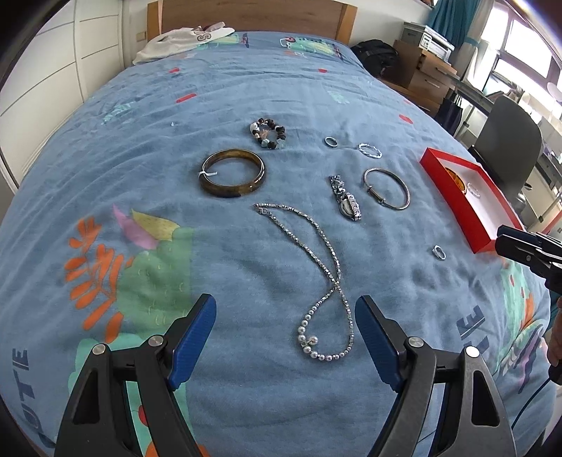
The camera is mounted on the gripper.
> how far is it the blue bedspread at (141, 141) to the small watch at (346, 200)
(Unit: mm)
303 mm
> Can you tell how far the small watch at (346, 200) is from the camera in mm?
232 mm
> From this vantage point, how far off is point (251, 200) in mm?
214 mm
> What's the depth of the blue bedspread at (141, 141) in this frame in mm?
246 mm
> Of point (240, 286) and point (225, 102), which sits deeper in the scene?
Point (225, 102)
